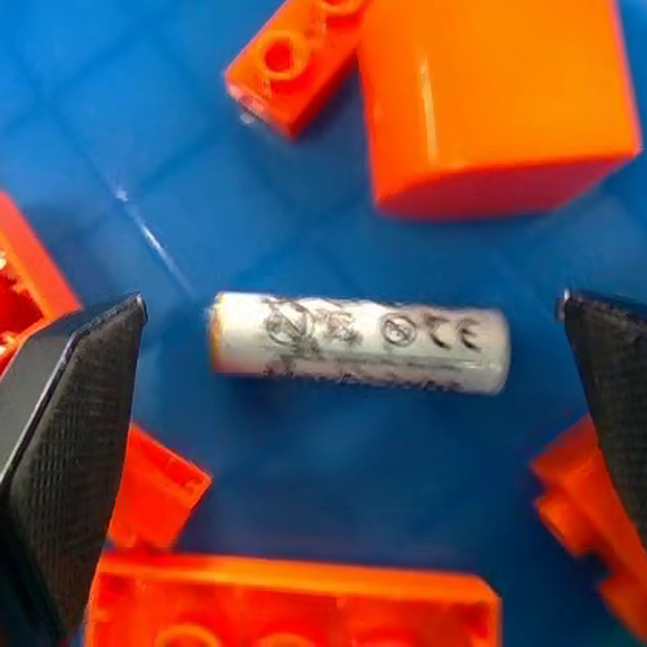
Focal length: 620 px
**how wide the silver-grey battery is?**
13 mm.

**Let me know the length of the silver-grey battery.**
48 mm.

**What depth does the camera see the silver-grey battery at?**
99 mm.

